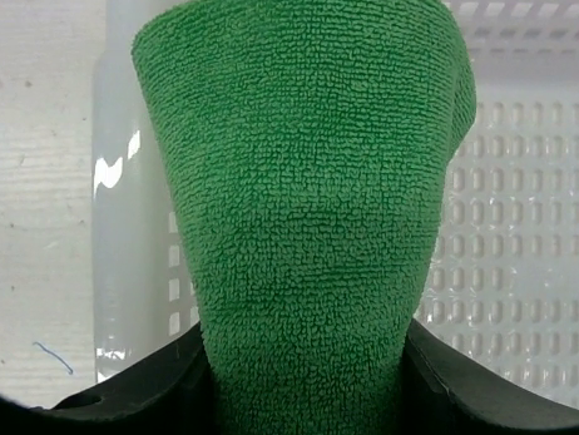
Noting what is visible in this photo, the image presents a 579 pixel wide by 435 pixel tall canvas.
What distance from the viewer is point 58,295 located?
0.242m

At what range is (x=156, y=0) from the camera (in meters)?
0.245

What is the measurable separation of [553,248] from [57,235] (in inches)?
9.50

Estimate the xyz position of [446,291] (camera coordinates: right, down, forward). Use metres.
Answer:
(0.076, 0.036, 0.234)

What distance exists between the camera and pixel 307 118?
0.313 feet

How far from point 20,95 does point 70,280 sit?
0.092 metres

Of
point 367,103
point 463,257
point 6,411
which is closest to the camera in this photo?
point 6,411

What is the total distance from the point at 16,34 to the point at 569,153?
0.272 m

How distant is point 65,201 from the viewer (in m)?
0.243

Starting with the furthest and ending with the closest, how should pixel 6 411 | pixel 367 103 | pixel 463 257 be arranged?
pixel 463 257, pixel 367 103, pixel 6 411

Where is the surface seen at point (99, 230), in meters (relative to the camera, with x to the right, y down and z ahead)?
(-0.091, 0.006, 0.242)

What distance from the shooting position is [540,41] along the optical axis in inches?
9.03

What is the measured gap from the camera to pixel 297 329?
3.82 inches

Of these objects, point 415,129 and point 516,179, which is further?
point 516,179

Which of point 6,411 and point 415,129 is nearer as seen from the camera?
point 6,411

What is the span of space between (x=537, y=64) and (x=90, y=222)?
0.745 feet

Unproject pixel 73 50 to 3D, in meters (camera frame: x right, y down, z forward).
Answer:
(-0.103, -0.079, 0.246)

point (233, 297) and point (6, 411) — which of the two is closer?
point (6, 411)

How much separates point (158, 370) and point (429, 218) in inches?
2.51

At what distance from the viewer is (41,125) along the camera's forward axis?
24.5cm

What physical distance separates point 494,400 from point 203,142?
0.071 meters

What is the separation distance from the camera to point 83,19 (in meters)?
0.246

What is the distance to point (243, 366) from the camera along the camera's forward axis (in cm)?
10.0
